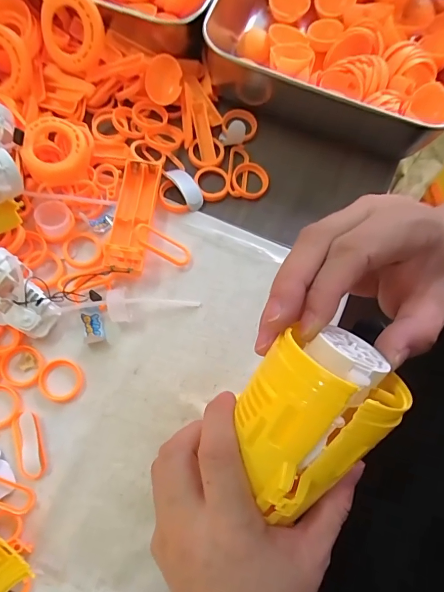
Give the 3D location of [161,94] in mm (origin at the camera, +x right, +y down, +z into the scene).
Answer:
(-64, -187, 396)

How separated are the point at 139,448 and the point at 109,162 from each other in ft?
0.881

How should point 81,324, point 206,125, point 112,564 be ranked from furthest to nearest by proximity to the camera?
point 206,125 > point 81,324 > point 112,564

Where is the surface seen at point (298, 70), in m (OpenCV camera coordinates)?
(0.064, -0.200, 0.402)

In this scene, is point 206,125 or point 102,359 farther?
point 206,125

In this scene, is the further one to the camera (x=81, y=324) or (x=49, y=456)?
(x=81, y=324)

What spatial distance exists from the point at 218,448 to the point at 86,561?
17.6cm

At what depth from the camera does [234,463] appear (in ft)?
0.505

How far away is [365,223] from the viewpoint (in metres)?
0.181

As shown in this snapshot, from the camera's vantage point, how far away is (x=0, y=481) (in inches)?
9.19

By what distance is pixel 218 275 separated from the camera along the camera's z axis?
0.340 m

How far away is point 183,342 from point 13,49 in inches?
11.97

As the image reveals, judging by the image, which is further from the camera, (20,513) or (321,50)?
(321,50)

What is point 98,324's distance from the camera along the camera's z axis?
303 millimetres

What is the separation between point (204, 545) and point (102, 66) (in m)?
0.417

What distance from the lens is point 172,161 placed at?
1.263ft

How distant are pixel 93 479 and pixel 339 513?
0.599ft

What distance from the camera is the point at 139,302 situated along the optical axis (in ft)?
0.998

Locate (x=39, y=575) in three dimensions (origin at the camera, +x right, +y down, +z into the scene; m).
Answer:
(-0.132, 0.202, 0.214)

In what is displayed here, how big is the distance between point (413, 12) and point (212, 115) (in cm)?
24.7

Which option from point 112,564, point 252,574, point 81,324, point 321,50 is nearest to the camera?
point 252,574

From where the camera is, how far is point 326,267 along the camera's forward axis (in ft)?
0.555

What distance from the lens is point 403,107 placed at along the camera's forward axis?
398 mm
